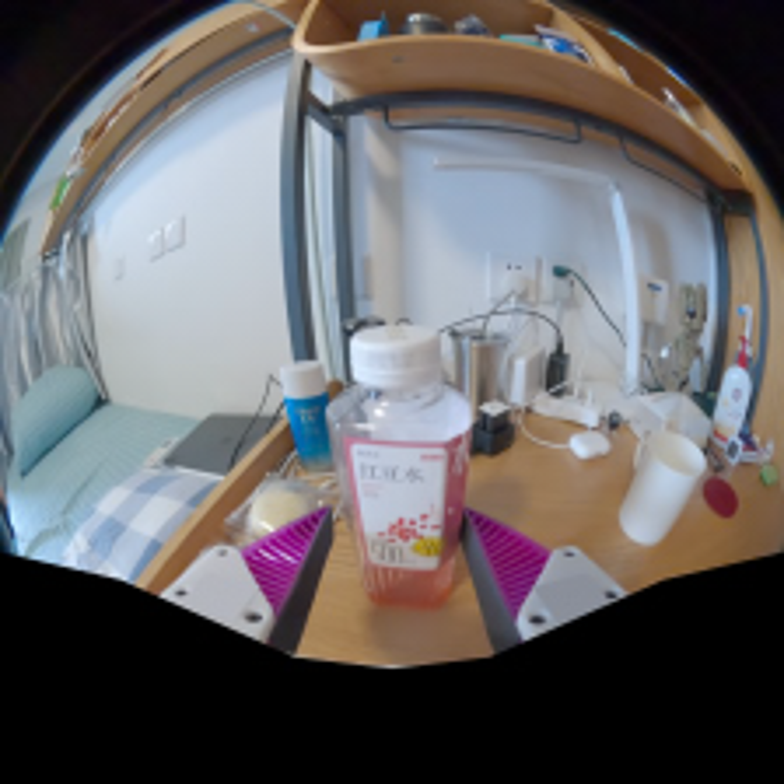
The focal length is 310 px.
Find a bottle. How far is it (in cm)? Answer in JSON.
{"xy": [400, 435], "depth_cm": 12.4}
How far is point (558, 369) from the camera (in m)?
0.406
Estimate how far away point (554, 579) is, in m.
0.076
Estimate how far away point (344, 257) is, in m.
0.463
